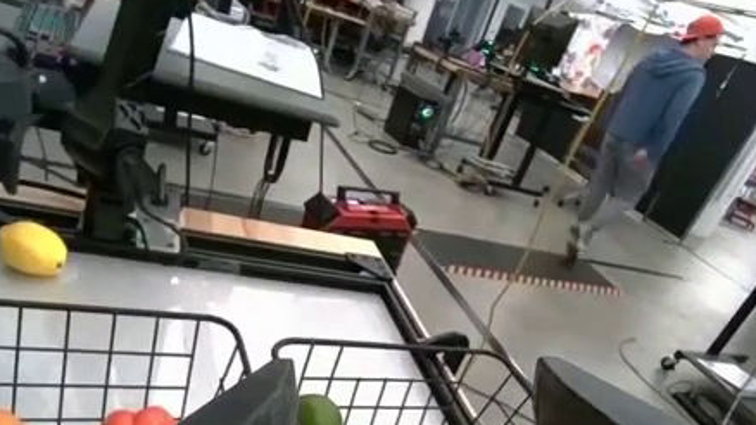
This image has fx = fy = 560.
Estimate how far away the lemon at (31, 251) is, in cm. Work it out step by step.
Physical span ≈ 5.7 cm
Edge pixels: (31, 222), (31, 275)
Apparent span = 275 - 222 = 53 px
Distance = focal length × physical span / apparent span = 560 × 5.7 / 53 = 60.2 cm
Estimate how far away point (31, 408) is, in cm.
45.6
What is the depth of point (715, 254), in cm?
557.0
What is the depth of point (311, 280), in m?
0.794
